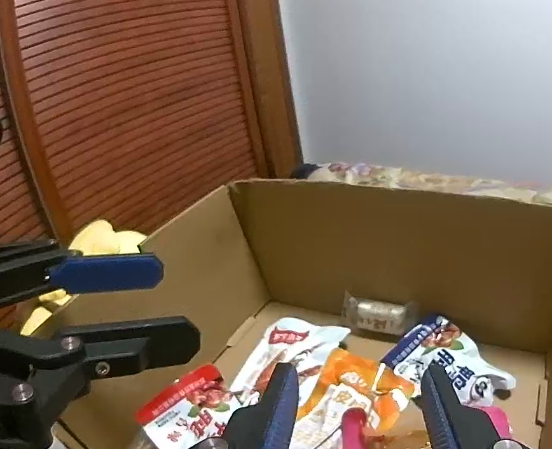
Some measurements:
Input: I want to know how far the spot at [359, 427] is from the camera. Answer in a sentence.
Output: The camera sees the spot at [359, 427] at a depth of 20.7 centimetres.
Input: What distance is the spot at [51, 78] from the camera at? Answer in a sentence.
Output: Along the camera's viewing axis, the spot at [51, 78] is 71.7 centimetres out.
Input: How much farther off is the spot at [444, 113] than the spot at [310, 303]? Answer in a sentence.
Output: How much farther the spot at [444, 113] is than the spot at [310, 303] from the camera: 142.5 centimetres.
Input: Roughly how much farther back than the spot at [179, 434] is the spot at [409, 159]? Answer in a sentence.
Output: The depth of the spot at [409, 159] exceeds that of the spot at [179, 434] by 178.6 centimetres.
